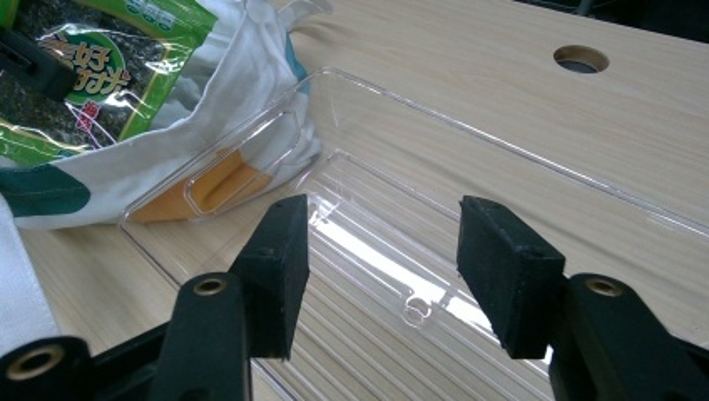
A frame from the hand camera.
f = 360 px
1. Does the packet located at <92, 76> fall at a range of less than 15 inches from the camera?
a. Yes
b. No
a. Yes
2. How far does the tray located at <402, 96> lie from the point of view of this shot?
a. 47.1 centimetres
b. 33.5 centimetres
b. 33.5 centimetres
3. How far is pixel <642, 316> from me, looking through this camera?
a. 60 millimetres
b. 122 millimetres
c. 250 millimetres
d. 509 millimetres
a. 60 millimetres
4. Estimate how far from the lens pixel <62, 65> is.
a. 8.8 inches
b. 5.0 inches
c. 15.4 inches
a. 8.8 inches
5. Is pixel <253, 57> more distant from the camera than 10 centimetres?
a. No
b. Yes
b. Yes
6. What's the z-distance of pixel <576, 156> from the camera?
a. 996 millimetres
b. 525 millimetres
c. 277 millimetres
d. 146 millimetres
c. 277 millimetres
